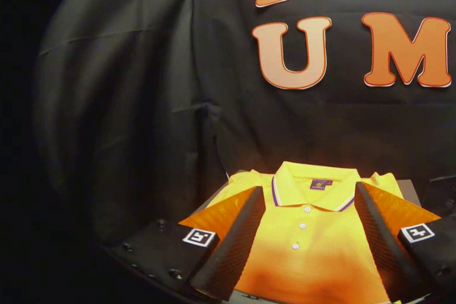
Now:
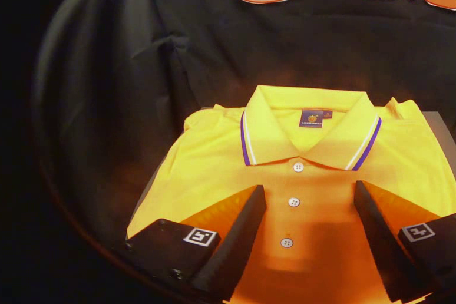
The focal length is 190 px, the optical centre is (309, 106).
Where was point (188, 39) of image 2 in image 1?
[221, 109]
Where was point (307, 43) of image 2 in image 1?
[320, 125]
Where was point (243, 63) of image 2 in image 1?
[265, 137]
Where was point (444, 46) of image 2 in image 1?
[437, 121]
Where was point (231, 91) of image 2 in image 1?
[252, 159]
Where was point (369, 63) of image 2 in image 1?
[371, 142]
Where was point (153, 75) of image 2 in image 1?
[185, 133]
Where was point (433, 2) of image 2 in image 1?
[426, 83]
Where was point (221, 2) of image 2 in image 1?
[251, 79]
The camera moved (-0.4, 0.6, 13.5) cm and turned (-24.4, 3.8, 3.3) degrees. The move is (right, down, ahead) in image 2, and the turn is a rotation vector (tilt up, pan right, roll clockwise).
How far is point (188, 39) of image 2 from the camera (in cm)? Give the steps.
In image 1: (221, 109)
Lens distortion: too large to triangulate
Depth ≈ 57.2 cm
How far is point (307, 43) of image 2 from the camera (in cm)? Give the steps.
In image 1: (320, 125)
Lens distortion: too large to triangulate
Depth ≈ 60.1 cm
